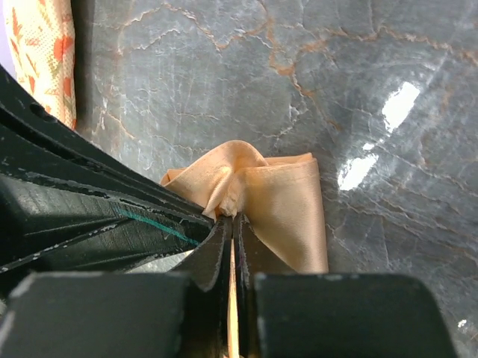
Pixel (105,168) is 76 millimeters above the tabletop.
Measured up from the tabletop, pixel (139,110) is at 0 millimeters.
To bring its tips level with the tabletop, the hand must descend 19 millimeters.
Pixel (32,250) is 101 millimeters above the tabletop.
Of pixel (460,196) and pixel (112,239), pixel (460,196) is lower.
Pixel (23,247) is 104 millimeters above the tabletop.
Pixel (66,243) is 92 millimeters above the tabletop.
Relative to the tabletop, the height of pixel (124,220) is 74 millimeters.
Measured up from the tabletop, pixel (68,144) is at 86 millimeters.
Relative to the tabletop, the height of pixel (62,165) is 91 millimeters.
